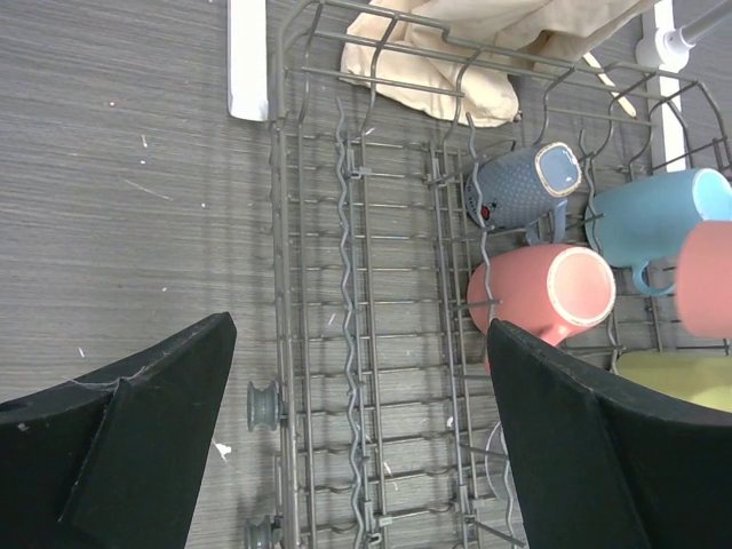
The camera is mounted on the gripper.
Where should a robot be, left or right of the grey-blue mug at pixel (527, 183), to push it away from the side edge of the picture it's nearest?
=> right
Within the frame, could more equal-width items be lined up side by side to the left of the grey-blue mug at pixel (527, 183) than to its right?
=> yes
